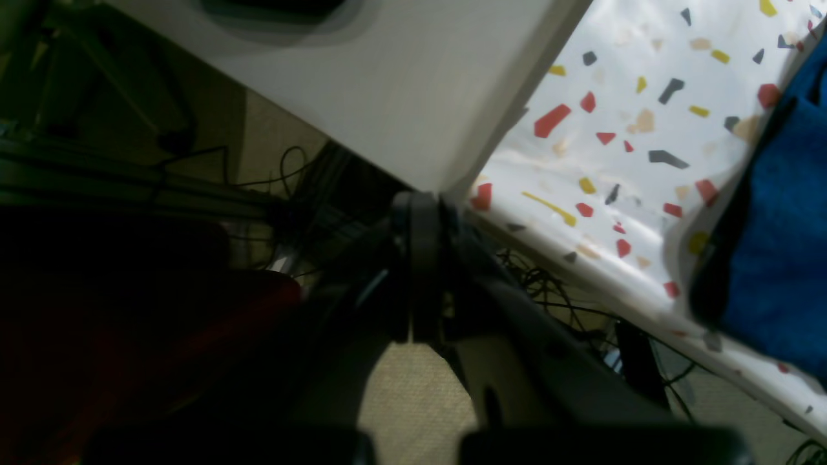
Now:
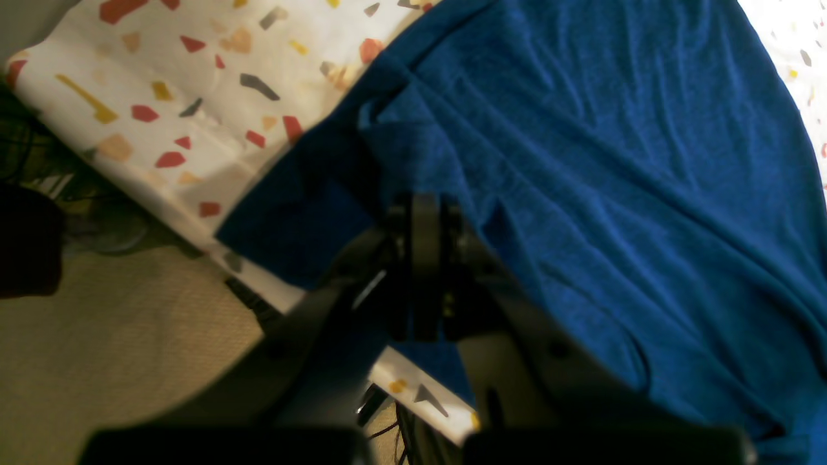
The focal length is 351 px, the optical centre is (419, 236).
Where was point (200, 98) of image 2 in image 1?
[617, 184]
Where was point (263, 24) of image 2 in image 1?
[663, 100]
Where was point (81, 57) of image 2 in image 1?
[527, 172]
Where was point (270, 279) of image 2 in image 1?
[745, 353]
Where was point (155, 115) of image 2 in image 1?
[591, 209]
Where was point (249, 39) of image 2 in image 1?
[651, 117]
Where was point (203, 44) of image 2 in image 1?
[613, 134]
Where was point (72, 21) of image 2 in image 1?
[516, 144]
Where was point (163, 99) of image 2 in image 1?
[590, 193]
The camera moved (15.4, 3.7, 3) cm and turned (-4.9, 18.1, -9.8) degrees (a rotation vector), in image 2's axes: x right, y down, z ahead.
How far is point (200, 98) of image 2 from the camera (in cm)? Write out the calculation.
Match in image 1: (617, 184)
Lens distortion: small
Corrected for the turn = (617, 184) rotated by (4.9, -18.1, 9.8) degrees = (499, 183)
Shift in x = 499 - 200 = 299 px
Pixels from centre = 499 - 419 = 80 px
Depth = (focal length * move right - pixels from centre * move ahead) / shift = (351 * 15.4 - 80 * 3) / 299 = (5405.4 - 240) / 299 = 5165.4 / 299 = 17.3 cm
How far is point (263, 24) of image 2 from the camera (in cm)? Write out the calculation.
Match in image 1: (663, 100)
Lens distortion: small
Corrected for the turn = (663, 100) rotated by (4.9, -18.1, 9.8) degrees = (548, 118)
Shift in x = 548 - 263 = 285 px
Pixels from centre = 548 - 419 = 129 px
Depth = (focal length * move right - pixels from centre * move ahead) / shift = (351 * 15.4 - 129 * 3) / 285 = (5405.4 - 387) / 285 = 5018.4 / 285 = 17.6 cm
